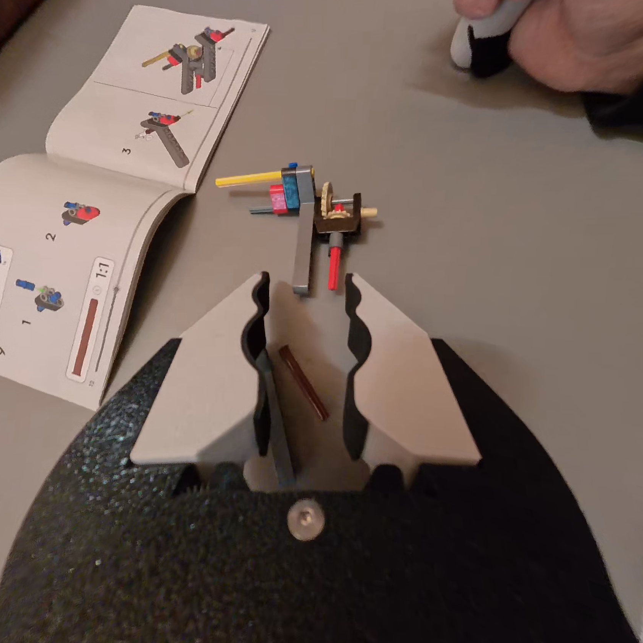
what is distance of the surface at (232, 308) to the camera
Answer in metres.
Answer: 0.107 m.
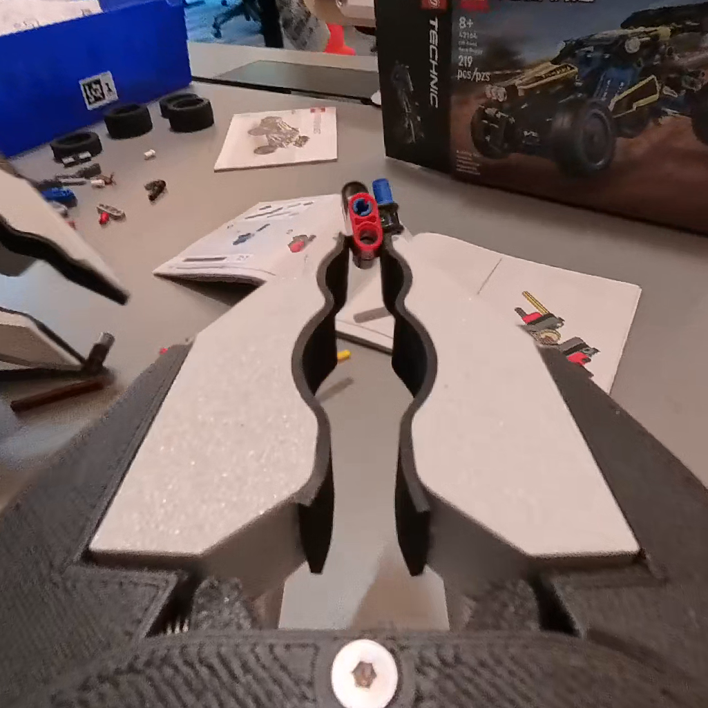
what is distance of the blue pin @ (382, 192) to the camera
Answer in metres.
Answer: 0.149 m.
